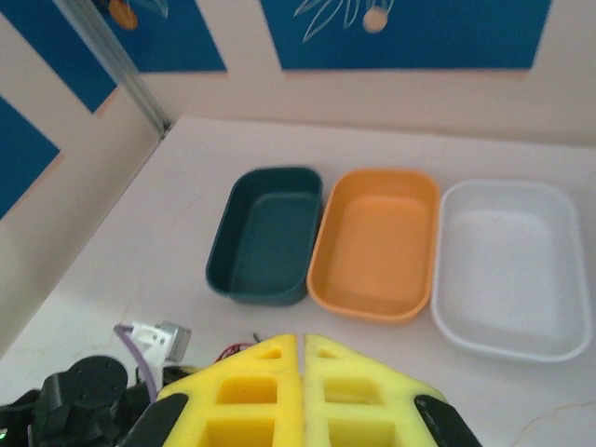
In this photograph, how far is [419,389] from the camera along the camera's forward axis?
0.216 ft

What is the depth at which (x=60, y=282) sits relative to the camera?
0.716 metres

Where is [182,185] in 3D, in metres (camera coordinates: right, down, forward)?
(-0.242, -0.081, 0.781)

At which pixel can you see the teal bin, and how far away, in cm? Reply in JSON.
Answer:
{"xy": [265, 233], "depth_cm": 64.9}

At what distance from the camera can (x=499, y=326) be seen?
1.536 ft

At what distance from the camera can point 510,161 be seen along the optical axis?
0.605 m

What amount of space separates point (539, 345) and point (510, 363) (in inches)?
1.67

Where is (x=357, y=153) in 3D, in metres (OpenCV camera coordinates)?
(0.117, -0.135, 0.705)

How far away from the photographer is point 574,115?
1.850ft

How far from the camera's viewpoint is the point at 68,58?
0.730m

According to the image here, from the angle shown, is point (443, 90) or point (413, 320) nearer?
point (413, 320)

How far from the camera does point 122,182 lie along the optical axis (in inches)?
35.18

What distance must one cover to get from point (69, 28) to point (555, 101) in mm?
890

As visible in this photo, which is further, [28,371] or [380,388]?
[28,371]

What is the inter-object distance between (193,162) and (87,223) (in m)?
0.279

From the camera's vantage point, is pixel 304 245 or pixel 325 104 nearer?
pixel 304 245

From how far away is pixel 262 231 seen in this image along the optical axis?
654 mm

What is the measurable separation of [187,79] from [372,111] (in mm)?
417
